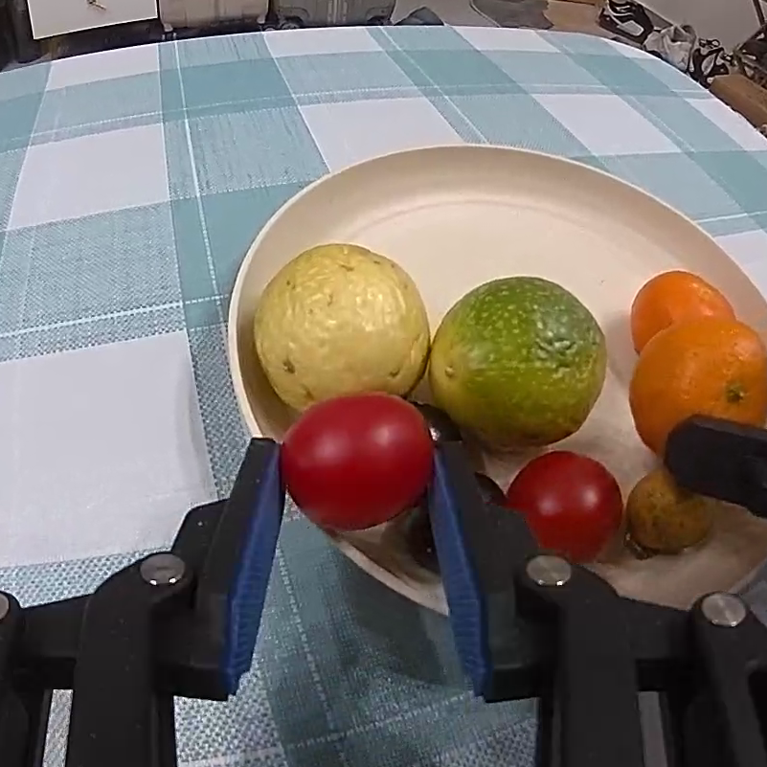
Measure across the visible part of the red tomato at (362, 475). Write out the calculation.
Actual size ~ 2.6 cm
Edges: (340, 398), (376, 524)
Size in the image = sqrt((376 - 340)**2 + (524 - 398)**2) = 131 px
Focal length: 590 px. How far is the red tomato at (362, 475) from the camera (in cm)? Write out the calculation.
Depth = focal length * actual size / size in the image = 590 * 2.6 / 131 = 11.7 cm
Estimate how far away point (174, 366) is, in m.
0.185
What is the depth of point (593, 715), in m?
0.051
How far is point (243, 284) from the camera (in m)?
0.173
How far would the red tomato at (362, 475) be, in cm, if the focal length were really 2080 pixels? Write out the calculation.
Depth = focal length * actual size / size in the image = 2080 * 2.6 / 131 = 41.3 cm
